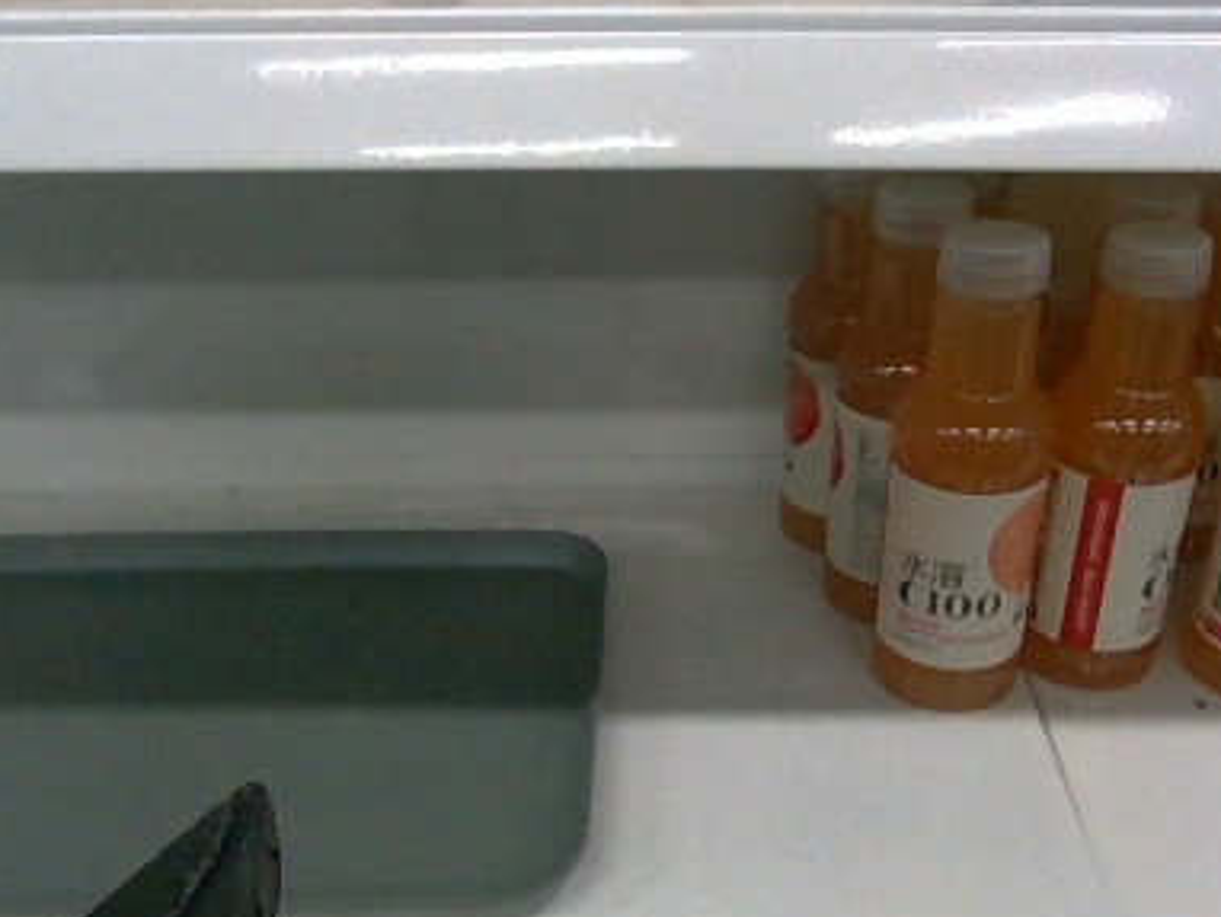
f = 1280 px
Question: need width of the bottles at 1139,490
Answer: 5.7 cm

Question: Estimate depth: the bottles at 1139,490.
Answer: 50.4 cm from the camera.

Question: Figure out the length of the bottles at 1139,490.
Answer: 19.5 cm.

